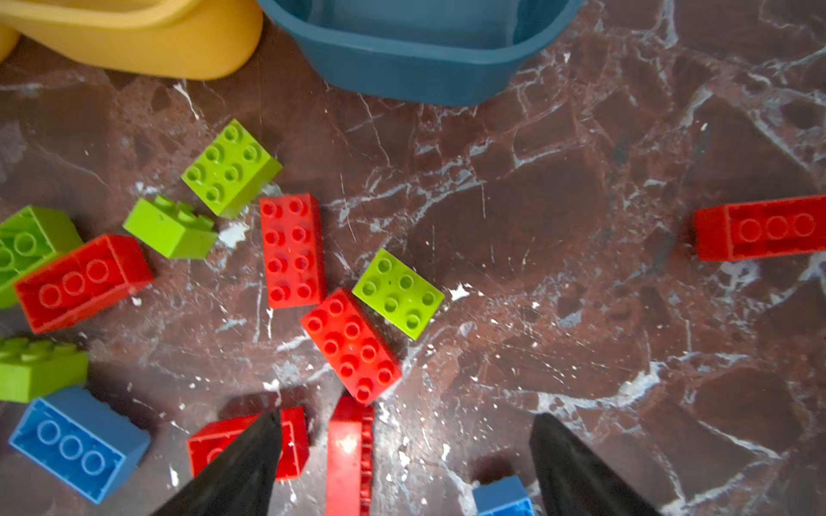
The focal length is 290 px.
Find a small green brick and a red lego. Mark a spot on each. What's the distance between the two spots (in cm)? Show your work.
Small green brick: pixel (394, 291), depth ≈ 17.8 cm
Red lego: pixel (342, 332), depth ≈ 18.0 cm
Gap across the image ≈ 4.0 cm
Depth gap = 18.0 - 17.8 = 0.2 cm
Distance = √(gap across the image² + depth gap²) = √(4.0² + 0.2²) = 4.0 cm
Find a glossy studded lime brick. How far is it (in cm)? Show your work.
Position in the image: (233, 169)
Edge pixels: (203, 200), (258, 143)
Apparent size = √((258 - 203)² + (200 - 143)²) = 79 px
True size ≈ 4.7 cm
Distance = focal length × true size / apparent size = 290 × 4.7 / 79 = 17.3 cm
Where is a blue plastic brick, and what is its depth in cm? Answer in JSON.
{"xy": [70, 434], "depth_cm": 17.7}
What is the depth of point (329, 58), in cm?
14.9
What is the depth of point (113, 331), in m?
0.20
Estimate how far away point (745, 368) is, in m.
0.19
